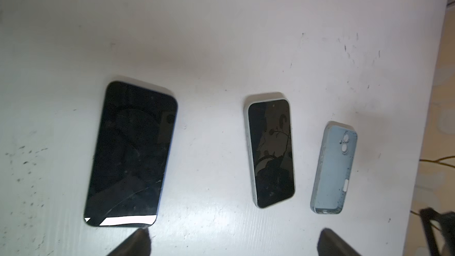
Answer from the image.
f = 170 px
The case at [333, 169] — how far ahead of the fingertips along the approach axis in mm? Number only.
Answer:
198
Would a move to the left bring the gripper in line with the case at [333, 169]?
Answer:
No.
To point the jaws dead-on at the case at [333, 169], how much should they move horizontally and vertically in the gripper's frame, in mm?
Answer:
right by 182, down by 100
